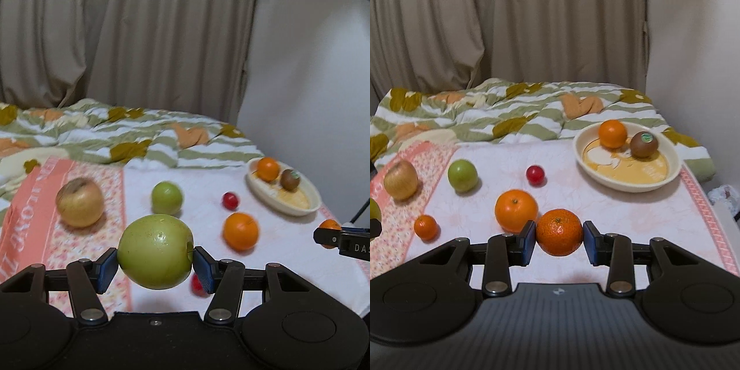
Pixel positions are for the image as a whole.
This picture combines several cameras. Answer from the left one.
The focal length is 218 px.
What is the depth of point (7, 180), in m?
0.626
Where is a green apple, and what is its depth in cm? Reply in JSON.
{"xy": [155, 251], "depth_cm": 12.6}
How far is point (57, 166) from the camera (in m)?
0.426
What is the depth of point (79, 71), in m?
1.065
